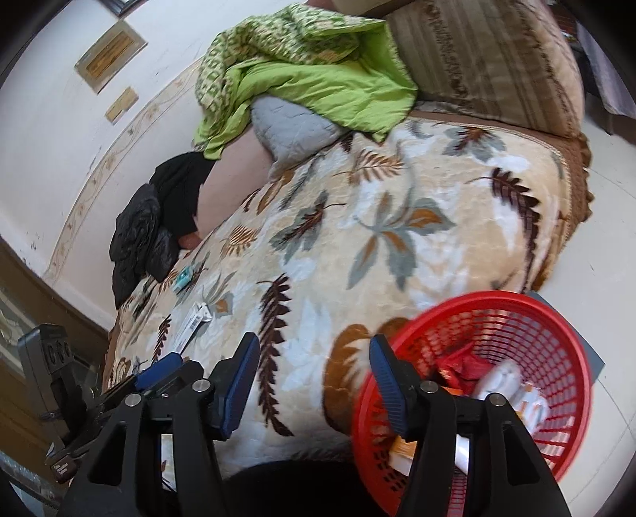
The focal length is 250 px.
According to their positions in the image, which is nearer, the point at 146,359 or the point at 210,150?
the point at 146,359

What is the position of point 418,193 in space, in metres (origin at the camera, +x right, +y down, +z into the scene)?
(0.146, -0.113, 0.305)

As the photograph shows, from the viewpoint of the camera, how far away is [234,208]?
791 mm

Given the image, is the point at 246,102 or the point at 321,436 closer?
the point at 321,436

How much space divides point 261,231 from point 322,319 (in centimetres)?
30.6

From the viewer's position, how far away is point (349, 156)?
1.671 ft

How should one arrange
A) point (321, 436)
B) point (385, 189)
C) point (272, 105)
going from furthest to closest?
1. point (272, 105)
2. point (385, 189)
3. point (321, 436)

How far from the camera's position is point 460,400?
0.067 meters

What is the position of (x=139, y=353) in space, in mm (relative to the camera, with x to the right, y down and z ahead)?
(-459, 207, 499)

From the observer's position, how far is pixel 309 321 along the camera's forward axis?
0.946 feet

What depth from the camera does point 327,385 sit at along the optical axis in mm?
238

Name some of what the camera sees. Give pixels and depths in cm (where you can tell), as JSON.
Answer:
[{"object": "white packet", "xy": [194, 322], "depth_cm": 41.5}, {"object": "red mesh basket", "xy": [516, 330]}, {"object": "teal packet", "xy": [183, 278], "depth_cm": 60.3}]

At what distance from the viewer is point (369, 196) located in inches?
14.38

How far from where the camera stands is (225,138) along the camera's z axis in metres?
0.713

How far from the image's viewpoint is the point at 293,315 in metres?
0.307

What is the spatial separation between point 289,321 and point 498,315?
0.791 feet

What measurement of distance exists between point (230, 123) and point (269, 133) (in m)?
0.184

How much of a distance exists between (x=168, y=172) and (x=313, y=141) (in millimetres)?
629
